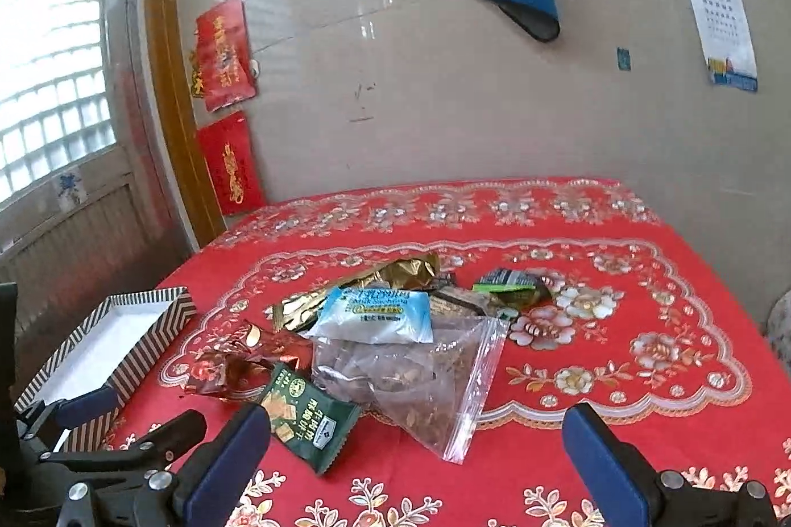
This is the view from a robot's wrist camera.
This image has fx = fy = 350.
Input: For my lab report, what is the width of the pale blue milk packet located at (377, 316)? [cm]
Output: 4.0 cm
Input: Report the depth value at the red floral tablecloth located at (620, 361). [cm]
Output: 23.8 cm
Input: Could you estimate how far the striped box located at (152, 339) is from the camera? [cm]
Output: 31.1 cm
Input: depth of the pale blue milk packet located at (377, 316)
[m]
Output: 0.223 m
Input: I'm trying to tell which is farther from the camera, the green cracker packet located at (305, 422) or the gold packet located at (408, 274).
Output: the gold packet
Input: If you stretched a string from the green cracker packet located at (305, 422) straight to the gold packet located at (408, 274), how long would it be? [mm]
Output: 172 mm
